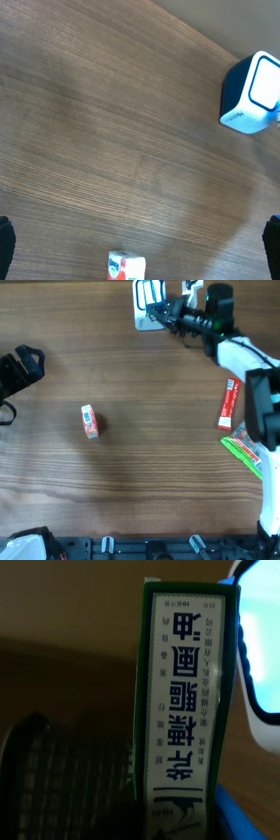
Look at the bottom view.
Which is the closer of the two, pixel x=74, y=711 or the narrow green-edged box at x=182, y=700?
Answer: Pixel x=74, y=711 and the narrow green-edged box at x=182, y=700 differ in depth, and the closer of them is the narrow green-edged box at x=182, y=700.
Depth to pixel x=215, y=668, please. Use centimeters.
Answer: From where the picture was taken, pixel x=215, y=668 is about 6.9 cm away.
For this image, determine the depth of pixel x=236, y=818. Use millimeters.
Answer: Pixel x=236, y=818 lies at roughly 61 mm from the camera.
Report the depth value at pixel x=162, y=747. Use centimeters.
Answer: The estimated depth of pixel x=162, y=747 from the camera is 7.2 cm.
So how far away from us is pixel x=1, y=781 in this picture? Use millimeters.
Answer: The z-distance from the camera to pixel x=1, y=781 is 455 mm.
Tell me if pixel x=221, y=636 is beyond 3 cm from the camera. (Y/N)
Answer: Y
